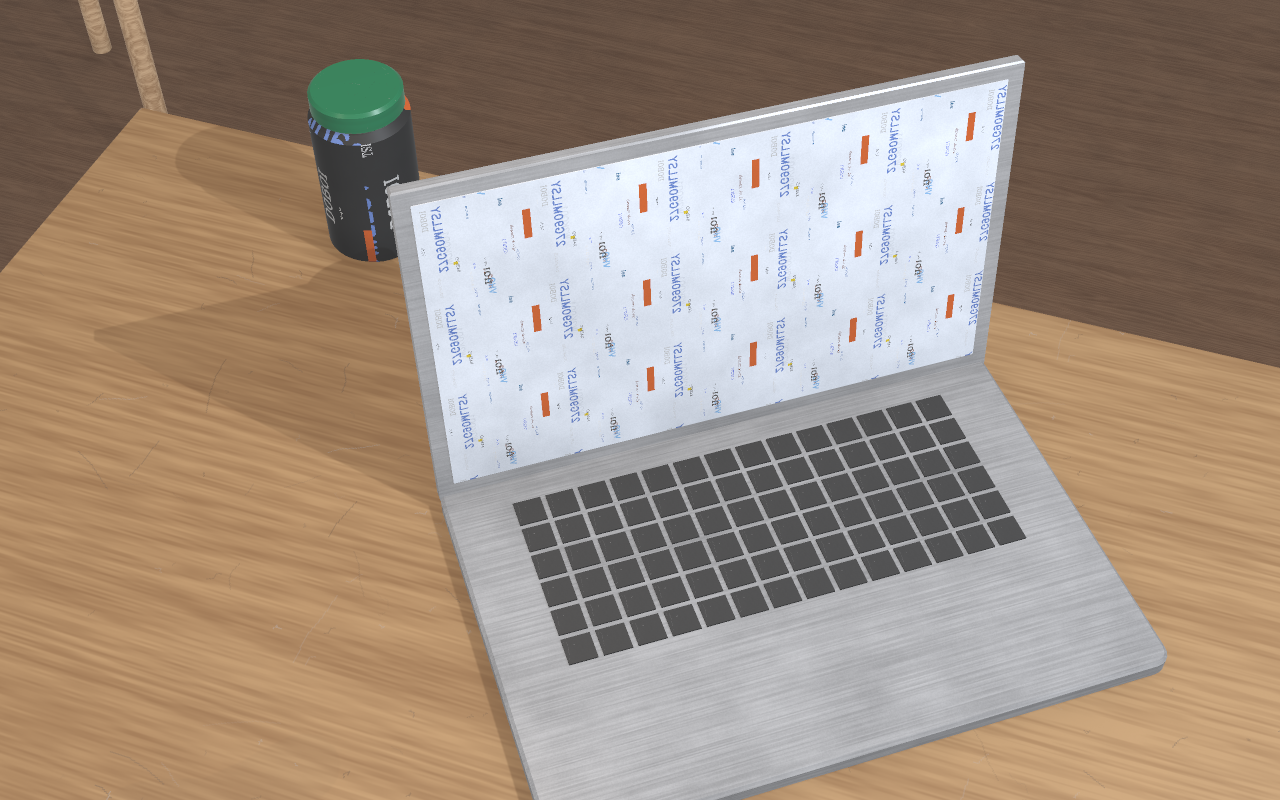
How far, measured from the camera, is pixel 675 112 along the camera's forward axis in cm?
238.9

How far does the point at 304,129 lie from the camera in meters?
2.362

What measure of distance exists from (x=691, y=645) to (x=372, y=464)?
8.88 inches

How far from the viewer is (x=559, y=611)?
34.31 inches

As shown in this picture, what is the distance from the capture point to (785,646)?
0.858 metres

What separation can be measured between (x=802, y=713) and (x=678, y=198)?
0.886 feet

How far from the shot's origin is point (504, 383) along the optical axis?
2.900ft

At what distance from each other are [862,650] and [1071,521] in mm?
150

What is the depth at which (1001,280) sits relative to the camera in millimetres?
2159

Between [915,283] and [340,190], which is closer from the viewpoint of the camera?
[915,283]

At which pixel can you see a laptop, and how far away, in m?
(750,445), 0.948 m

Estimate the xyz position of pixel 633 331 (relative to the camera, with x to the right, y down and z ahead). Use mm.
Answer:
(-4, -37, 889)

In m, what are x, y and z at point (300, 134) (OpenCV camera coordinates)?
(-0.487, -0.381, 2.355)

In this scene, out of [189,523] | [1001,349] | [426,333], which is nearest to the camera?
[426,333]

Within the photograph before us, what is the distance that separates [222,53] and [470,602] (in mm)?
1795

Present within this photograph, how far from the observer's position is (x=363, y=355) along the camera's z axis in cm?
101.2

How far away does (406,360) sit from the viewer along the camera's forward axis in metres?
1.010

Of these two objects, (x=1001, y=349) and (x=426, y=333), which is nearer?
(x=426, y=333)
